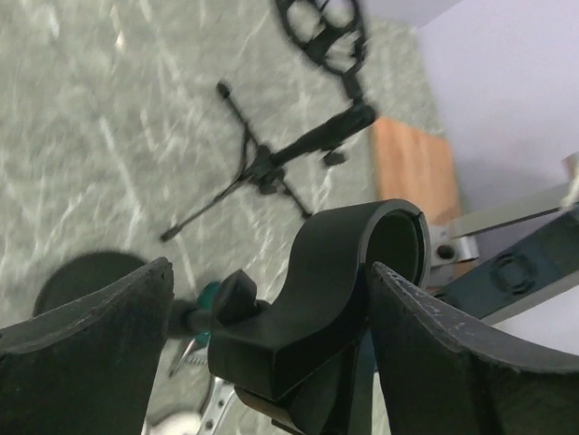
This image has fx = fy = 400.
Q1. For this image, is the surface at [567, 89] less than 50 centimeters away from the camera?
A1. no

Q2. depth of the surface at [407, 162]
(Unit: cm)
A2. roughly 66.4 centimeters

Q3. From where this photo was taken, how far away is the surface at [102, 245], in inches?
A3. roughly 13.7 inches

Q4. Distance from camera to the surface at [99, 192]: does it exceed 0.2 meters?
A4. yes

